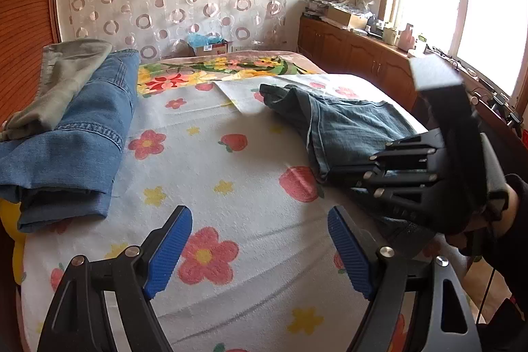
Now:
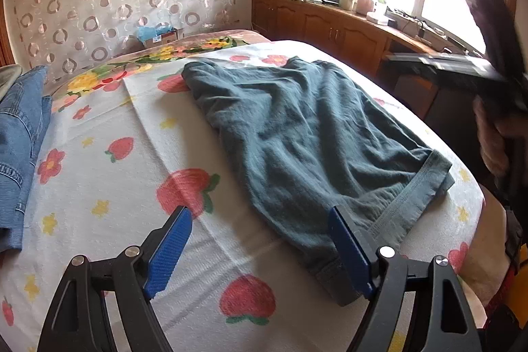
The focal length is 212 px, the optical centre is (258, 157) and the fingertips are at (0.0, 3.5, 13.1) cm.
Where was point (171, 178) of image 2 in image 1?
[289, 171]
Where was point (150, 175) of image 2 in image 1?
[270, 167]
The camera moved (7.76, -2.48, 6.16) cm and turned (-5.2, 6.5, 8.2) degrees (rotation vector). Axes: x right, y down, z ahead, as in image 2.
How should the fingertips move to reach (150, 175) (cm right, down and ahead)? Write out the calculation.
In image 1: (270, 167)
Lens distortion: too large to triangulate
Estimated depth ≈ 16.0 cm
Right of the camera ≈ -9.1 cm
Down from the camera ≈ 1.5 cm
Offset = (right, down, depth) - fingertips = (-9.1, 1.5, 16.0) - (0.0, 3.5, 13.1) = (-9.1, -2.0, 2.9) cm
Between the fingers? no
